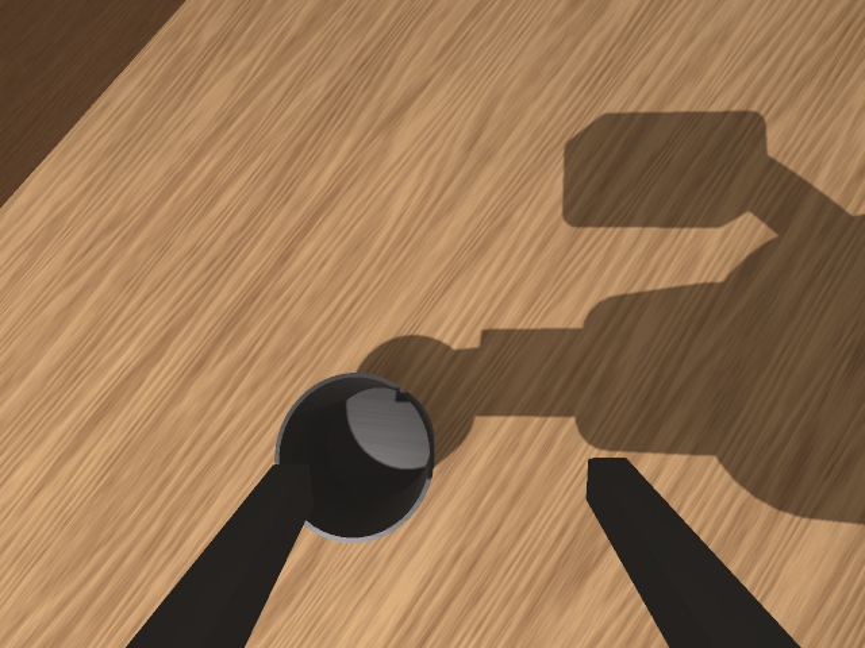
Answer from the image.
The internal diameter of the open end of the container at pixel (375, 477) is 45 mm.
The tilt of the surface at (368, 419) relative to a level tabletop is 0°.
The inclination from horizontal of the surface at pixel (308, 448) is 85°.
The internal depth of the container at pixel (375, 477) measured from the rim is 33 mm.
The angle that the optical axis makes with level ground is 78°.
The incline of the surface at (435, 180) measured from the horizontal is 0°.
